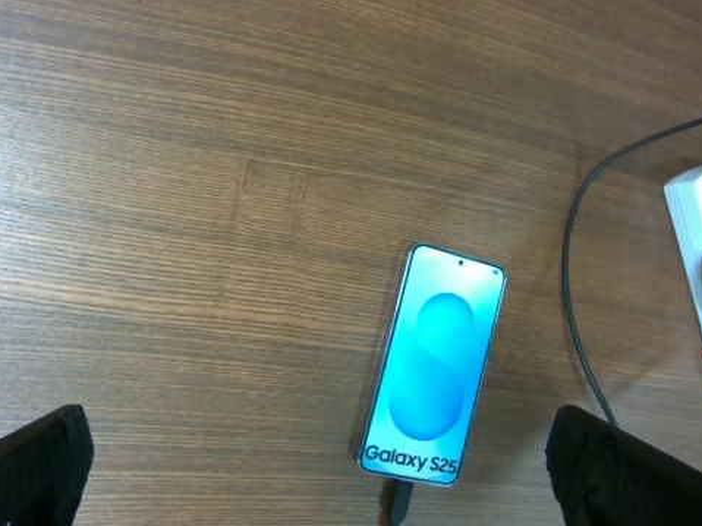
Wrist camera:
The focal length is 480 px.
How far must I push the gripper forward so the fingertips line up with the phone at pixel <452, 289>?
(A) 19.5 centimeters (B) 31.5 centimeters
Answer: A
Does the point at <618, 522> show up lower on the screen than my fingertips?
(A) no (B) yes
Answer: B
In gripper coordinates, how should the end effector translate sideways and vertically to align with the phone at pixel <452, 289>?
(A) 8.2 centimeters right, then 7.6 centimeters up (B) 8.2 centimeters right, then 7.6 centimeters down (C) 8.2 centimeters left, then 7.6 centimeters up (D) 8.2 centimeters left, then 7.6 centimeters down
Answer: B
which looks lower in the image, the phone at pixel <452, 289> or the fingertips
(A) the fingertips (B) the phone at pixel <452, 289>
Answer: A
